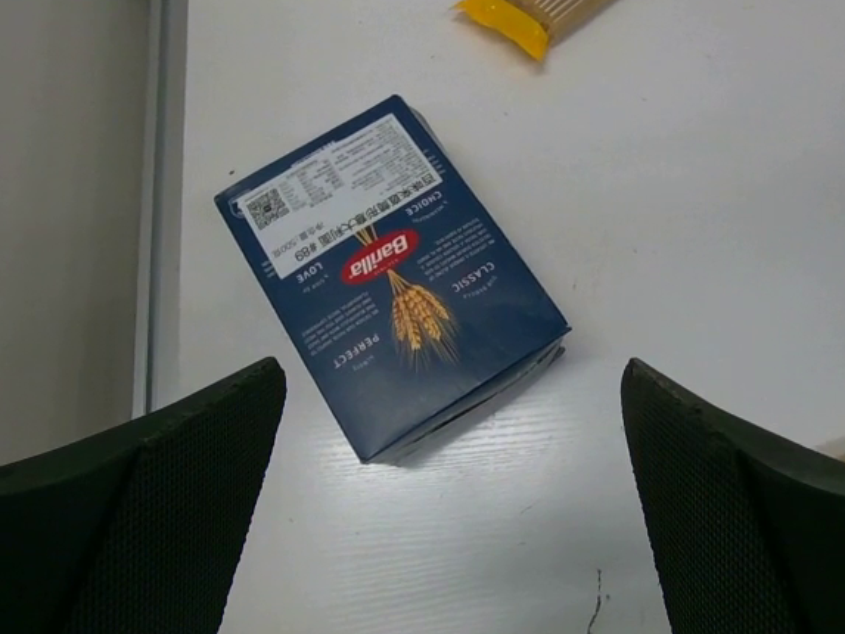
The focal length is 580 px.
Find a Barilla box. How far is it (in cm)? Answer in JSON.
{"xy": [415, 314], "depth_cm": 32.7}
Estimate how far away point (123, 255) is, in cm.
46.3
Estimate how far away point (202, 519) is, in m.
0.106
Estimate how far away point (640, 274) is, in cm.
40.2
